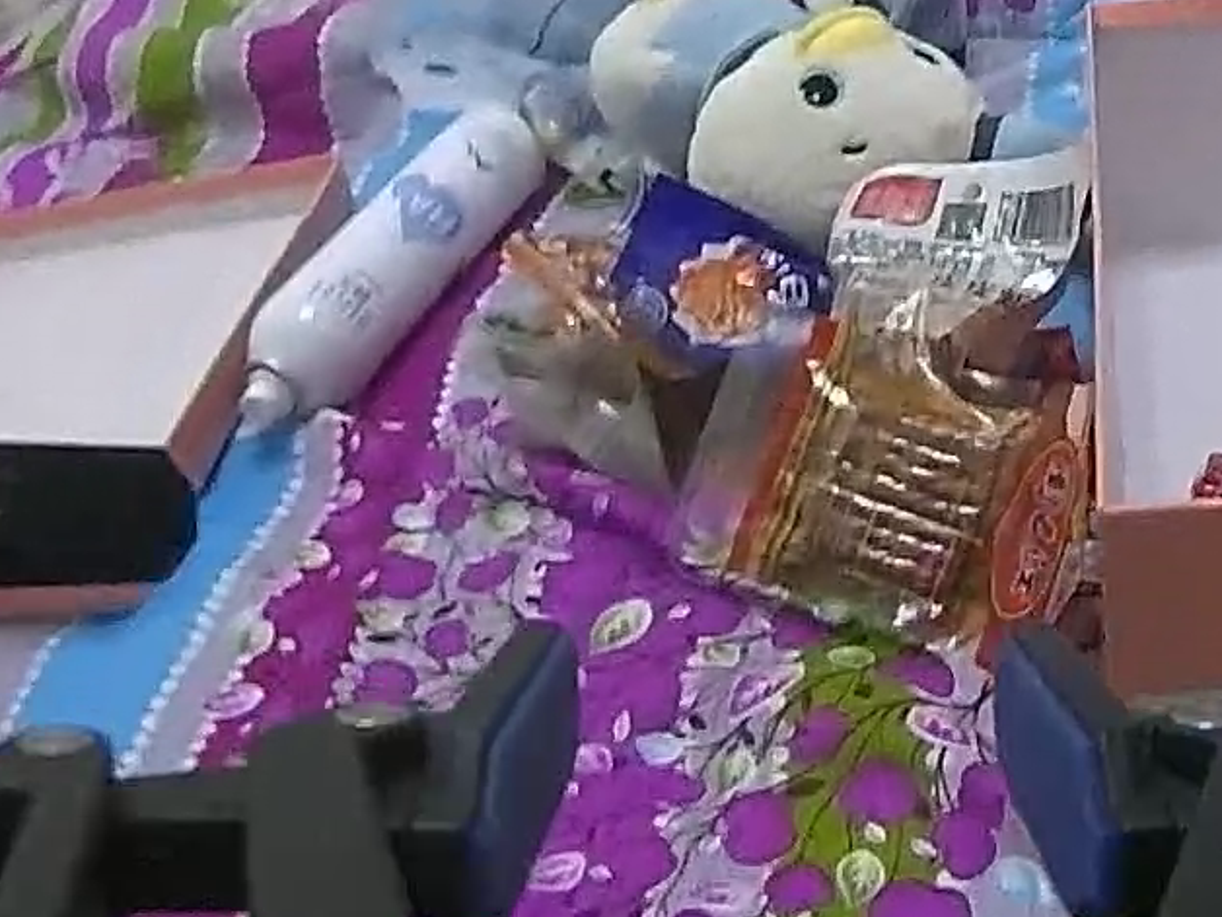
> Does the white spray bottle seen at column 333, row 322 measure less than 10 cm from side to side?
Yes
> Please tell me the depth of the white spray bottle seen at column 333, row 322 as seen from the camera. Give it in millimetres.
I'd estimate 619 mm.
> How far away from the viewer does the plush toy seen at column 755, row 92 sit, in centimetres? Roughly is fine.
62 cm or so.
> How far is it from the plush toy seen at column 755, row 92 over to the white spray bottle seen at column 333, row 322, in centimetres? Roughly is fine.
That's roughly 21 cm.
